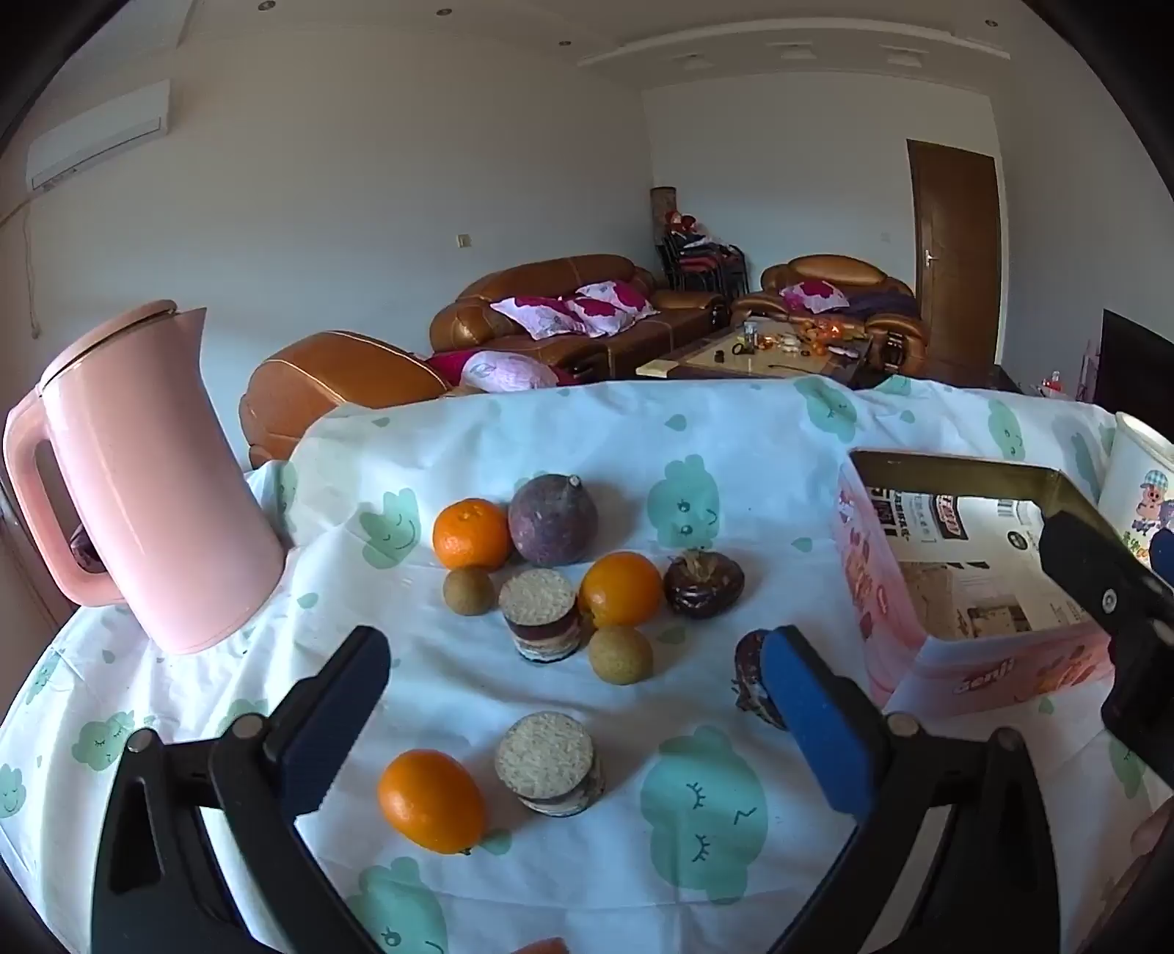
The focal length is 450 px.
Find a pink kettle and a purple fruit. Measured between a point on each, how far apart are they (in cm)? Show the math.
Pink kettle: at (218, 555), depth ≈ 22.3 cm
Purple fruit: at (552, 511), depth ≈ 23.2 cm
Gap in the image plane ≈ 22.2 cm
Depth gap = 23.2 - 22.3 = 0.9 cm
Distance = sqrt(gap in the image plane^2 + depth gap^2) = sqrt(22.2^2 + 0.9^2) = 22.2 cm
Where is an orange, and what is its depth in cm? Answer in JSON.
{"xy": [430, 796], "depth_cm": 11.7}
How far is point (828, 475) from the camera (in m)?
0.258
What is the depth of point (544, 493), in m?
0.236
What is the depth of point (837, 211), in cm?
293.4
